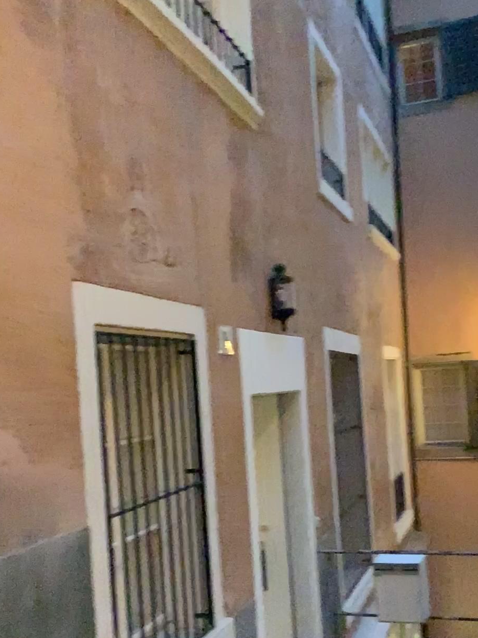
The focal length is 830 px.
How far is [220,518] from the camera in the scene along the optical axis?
418 centimetres

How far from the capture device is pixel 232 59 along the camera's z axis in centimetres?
489

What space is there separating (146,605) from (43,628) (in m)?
0.88

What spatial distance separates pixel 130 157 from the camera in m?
3.48

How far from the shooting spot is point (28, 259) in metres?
2.66

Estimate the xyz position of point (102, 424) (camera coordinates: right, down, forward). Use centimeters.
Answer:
(-51, 40, 312)

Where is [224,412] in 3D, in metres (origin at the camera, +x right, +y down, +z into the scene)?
(-0.08, 0.49, 4.34)

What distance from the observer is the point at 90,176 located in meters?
3.13

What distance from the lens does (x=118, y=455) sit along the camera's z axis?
3.40 meters

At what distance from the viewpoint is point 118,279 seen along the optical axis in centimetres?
329

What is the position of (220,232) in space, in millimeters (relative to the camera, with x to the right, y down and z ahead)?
(-99, -463, 4505)

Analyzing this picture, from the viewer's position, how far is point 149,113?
12.2 ft

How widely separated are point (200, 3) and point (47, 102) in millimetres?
2413

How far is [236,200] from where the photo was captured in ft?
15.8

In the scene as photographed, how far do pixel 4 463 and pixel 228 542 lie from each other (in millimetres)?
2058
